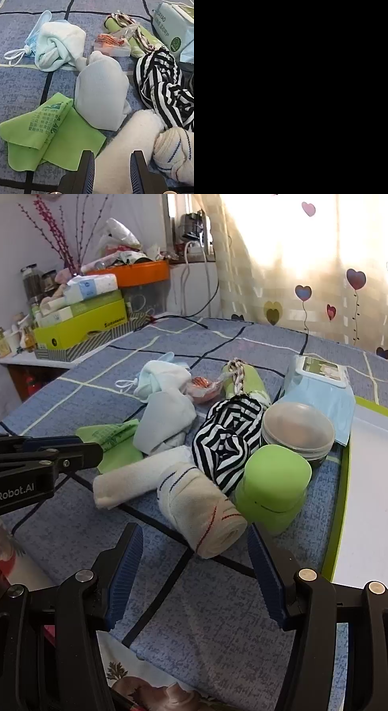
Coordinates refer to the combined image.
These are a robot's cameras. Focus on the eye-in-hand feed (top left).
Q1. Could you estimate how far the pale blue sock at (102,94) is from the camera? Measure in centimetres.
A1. 20.3 cm, roughly.

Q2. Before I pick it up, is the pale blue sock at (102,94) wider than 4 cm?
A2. Yes.

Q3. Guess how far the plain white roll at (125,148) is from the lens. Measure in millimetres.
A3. 179 mm, roughly.

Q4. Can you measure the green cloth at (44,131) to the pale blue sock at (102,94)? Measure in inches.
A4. It's about 2.6 in.

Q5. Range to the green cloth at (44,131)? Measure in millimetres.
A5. I'd estimate 183 mm.

